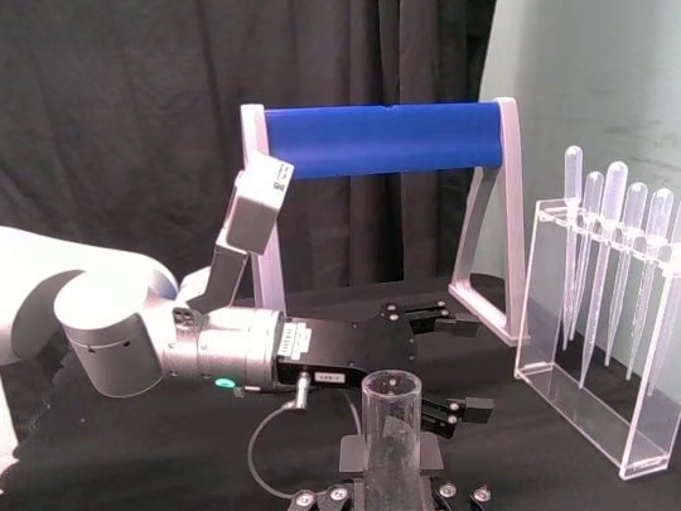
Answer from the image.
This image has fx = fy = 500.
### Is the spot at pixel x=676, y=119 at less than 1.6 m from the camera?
yes

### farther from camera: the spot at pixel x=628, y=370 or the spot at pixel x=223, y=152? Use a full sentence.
In terms of distance to the camera, between the spot at pixel x=628, y=370 and the spot at pixel x=223, y=152 the larger belongs to the spot at pixel x=223, y=152.

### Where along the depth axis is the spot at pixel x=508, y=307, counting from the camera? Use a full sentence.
From where the picture was taken, the spot at pixel x=508, y=307 is about 0.579 m away.

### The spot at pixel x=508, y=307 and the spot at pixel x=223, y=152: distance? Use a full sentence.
Between the spot at pixel x=508, y=307 and the spot at pixel x=223, y=152, the distance is 0.853 m.

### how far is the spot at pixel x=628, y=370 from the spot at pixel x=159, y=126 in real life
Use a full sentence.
The vector from the spot at pixel x=159, y=126 to the spot at pixel x=628, y=370 has a length of 1.092 m.

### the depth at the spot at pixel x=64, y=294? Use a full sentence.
The photo places the spot at pixel x=64, y=294 at a depth of 0.338 m.

